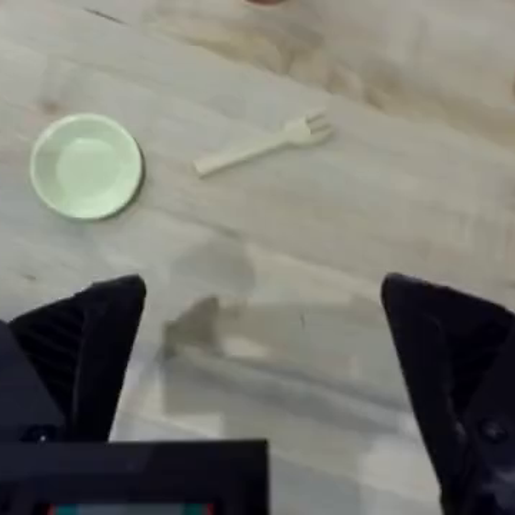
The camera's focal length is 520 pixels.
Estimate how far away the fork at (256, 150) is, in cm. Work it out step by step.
Real size ≈ 11.2 cm
Opposite edges: (197, 176), (328, 121)
Size in the image = sqrt((328 - 197)^2 + (176 - 121)^2) = 142 px
Distance = focal length * real size / size in the image = 520 * 11.2 / 142 = 41.0 cm
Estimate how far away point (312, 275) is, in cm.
39.9
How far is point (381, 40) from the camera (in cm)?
42.7
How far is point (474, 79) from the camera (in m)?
0.430
